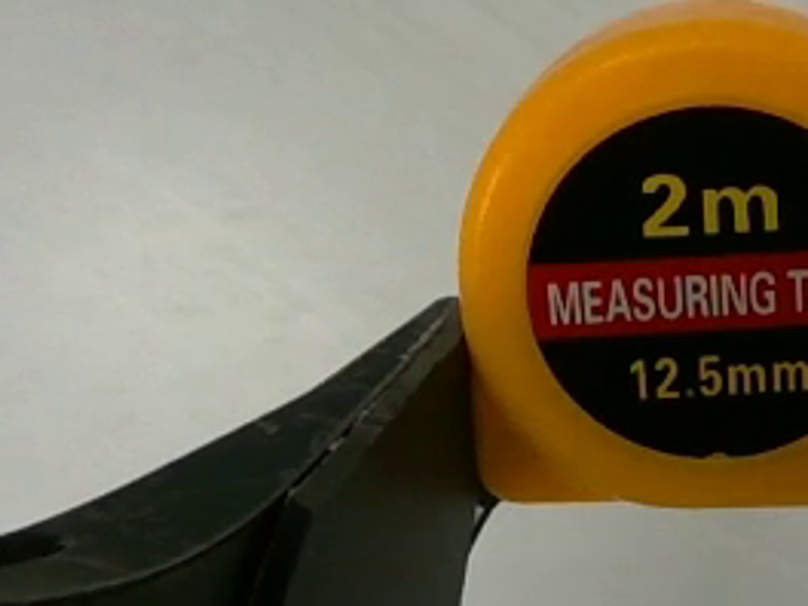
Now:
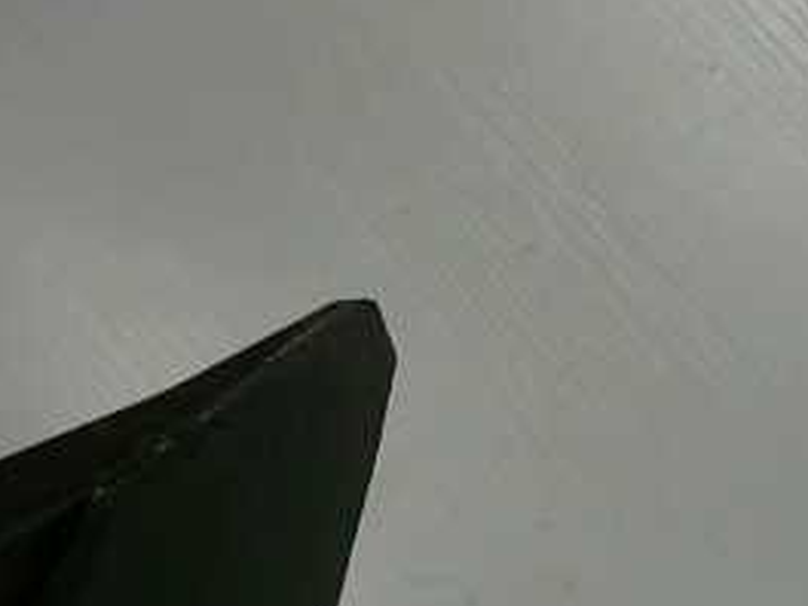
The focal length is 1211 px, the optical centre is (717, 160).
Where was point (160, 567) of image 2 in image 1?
on the gripper
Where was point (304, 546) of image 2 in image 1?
on the gripper
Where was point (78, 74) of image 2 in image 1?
out of view
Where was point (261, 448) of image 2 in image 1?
on the gripper
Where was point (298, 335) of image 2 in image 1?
on the gripper
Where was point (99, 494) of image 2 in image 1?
on the gripper
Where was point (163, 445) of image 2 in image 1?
on the gripper
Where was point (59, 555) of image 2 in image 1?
on the gripper
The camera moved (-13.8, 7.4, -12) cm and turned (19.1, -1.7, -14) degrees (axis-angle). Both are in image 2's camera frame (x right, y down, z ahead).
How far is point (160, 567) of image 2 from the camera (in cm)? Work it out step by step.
Same point in image 1: it moves with the camera, so can't triangulate
Estimated depth: about 9.3 cm
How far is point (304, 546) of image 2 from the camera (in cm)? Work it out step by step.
Same point in image 1: it moves with the camera, so can't triangulate
Estimated depth: about 12.1 cm
